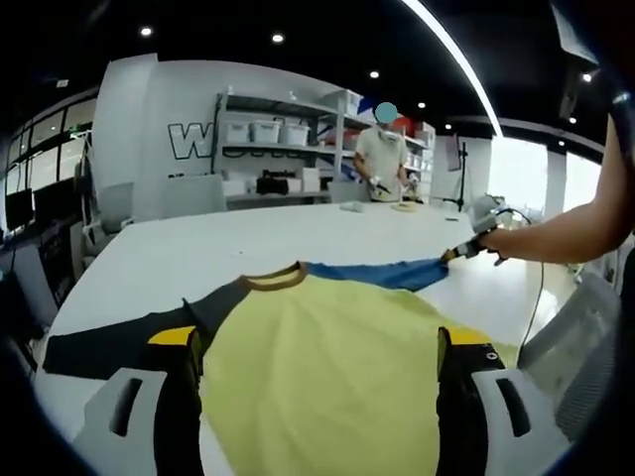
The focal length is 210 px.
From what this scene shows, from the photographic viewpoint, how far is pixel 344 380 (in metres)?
0.188

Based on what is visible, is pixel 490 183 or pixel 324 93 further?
pixel 490 183

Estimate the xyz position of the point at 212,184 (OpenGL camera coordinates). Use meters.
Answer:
(-0.731, 0.352, -1.243)

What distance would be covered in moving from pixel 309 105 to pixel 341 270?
2.402 metres

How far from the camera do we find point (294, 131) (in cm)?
213.7

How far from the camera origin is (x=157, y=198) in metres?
1.886

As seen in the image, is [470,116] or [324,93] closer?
[324,93]

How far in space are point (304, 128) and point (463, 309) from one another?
240.7 centimetres

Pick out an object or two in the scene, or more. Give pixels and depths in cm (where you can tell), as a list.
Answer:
- broad white table (298, 233): 70.1 cm
- dark sleeve (119, 342)
- brown collar (276, 279): 39.2 cm
- blue sleeve (382, 273): 43.5 cm
- garment (317, 367): 20.4 cm

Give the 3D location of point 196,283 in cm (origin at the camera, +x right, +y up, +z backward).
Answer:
(-24.1, -8.8, -34.8)

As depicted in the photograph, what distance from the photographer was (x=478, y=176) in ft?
13.944

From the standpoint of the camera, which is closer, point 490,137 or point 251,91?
point 251,91

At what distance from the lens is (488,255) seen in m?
0.577

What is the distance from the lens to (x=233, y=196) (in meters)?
1.922

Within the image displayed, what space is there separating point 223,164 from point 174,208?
57.99 inches

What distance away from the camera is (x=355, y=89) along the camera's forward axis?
3081 mm

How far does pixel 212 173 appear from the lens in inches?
87.02

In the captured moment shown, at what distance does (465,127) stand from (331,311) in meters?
6.392
